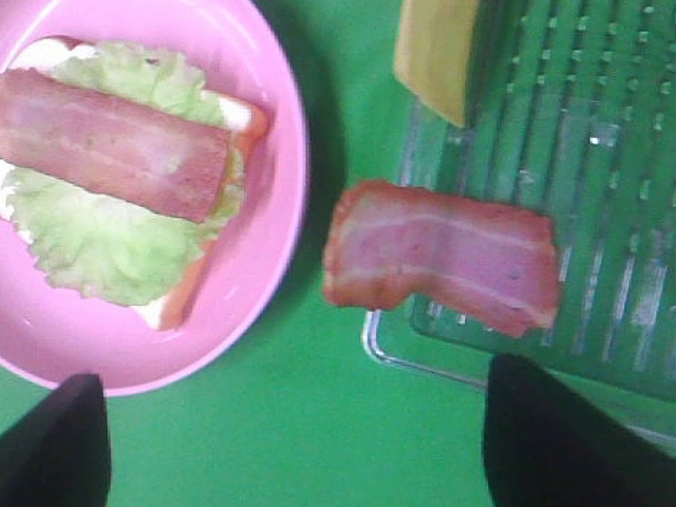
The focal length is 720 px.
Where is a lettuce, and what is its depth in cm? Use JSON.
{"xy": [102, 247], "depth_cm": 32.6}
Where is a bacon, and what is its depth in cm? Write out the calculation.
Location: (481, 259)
Endpoints: (437, 301), (455, 196)
Apparent size = sqrt((455 - 437)^2 + (301 - 196)^2) = 107 px
True size: about 4.3 cm
Depth = focal length * true size / apparent size = 720 * 4.3 / 107 = 28.9 cm
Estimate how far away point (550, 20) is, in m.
0.286
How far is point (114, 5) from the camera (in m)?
0.348
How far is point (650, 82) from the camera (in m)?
0.273
